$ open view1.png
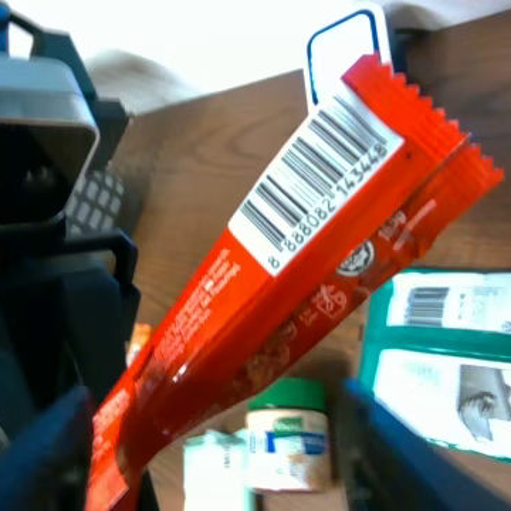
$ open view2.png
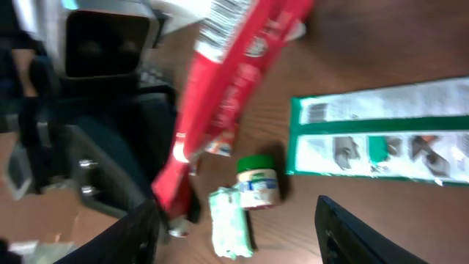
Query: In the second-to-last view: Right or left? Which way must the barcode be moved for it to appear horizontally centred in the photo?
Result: Left.
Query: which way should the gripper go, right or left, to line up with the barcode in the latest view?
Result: Right.
